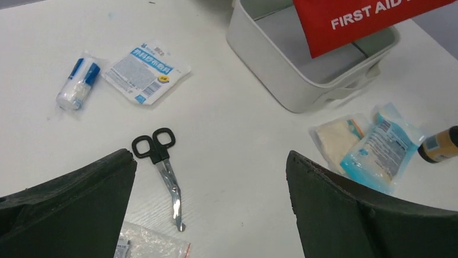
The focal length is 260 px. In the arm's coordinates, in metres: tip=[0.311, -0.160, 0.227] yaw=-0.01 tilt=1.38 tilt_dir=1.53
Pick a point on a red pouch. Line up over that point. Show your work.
Red pouch: at (346, 8)
Spot straight below the gripper: (187, 213)
Offset right in the picture ~ 0.191 m
Offset up in the picture ~ 0.249 m
Picture right, in the arm's axes = (cos(yaw), sin(yaw)) = (cos(-0.01), sin(-0.01)) = (1.000, -0.010)
Picture up, in the arm's axes = (-sin(yaw), cos(yaw)) = (0.010, 1.000)
Move = offset right * picture right + offset up * picture up = 0.191 * (1.000, -0.010) + 0.249 * (0.010, 1.000) = (0.193, 0.247) m
Goal = tip + move = (0.311, -0.160) + (0.193, 0.247) = (0.504, 0.087) m
Length of the move = sqrt(0.193**2 + 0.247**2) = 0.313 m
Lined up to begin with (within 0.02 m)? 0.313 >= 0.02, so no
